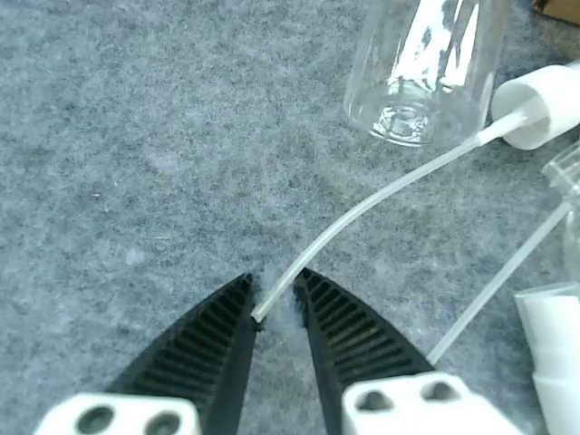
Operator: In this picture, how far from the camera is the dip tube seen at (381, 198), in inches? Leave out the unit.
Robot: 5.5
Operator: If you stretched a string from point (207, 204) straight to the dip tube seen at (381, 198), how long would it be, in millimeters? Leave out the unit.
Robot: 60
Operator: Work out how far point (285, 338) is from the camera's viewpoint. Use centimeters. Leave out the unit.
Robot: 13.3
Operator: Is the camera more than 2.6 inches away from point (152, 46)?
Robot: yes
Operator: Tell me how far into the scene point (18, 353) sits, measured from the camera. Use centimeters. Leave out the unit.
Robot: 13.7
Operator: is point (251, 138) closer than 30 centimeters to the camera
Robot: yes
